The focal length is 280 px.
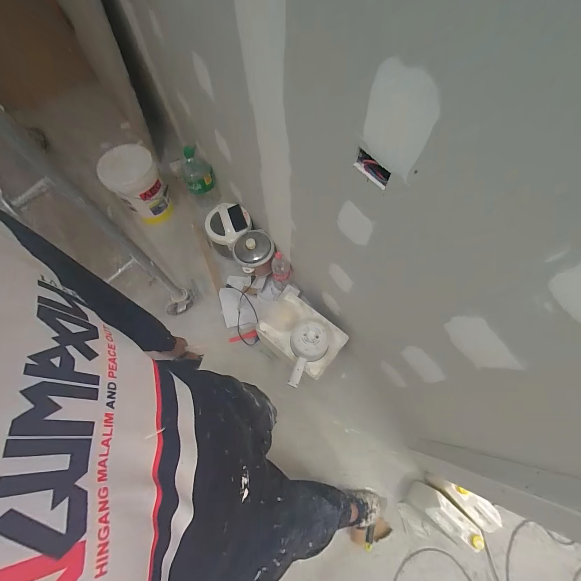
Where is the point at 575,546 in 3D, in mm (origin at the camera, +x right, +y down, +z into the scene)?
(1142, 1029, 1122)

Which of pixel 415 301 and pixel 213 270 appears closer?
pixel 415 301

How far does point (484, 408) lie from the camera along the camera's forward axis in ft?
3.213

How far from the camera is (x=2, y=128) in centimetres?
55.6

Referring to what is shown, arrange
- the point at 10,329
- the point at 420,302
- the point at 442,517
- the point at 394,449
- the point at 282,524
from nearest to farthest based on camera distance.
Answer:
the point at 10,329, the point at 282,524, the point at 420,302, the point at 442,517, the point at 394,449

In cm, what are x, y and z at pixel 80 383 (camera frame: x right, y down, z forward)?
(-16.9, 7.5, 22.6)

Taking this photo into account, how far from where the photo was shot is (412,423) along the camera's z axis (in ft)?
3.896

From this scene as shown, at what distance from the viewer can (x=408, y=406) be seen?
120.0 centimetres

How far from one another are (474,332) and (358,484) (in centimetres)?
98.4

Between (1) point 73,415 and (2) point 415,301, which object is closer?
(1) point 73,415

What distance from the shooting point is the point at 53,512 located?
17.6 centimetres

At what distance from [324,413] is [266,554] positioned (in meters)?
0.904

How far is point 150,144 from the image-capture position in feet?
5.995

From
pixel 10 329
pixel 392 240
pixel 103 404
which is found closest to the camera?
pixel 10 329

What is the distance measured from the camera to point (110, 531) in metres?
0.200

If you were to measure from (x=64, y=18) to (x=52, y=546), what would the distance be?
8.856ft

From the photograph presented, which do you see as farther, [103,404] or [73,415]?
[103,404]

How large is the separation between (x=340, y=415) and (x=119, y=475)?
1.261 m

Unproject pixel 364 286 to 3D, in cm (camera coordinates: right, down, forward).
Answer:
(25.0, -1.4, 94.2)

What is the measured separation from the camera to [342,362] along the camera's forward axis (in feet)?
4.488

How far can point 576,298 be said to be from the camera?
0.378 meters

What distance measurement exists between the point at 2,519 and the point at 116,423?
85mm

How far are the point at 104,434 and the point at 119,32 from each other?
6.086 ft
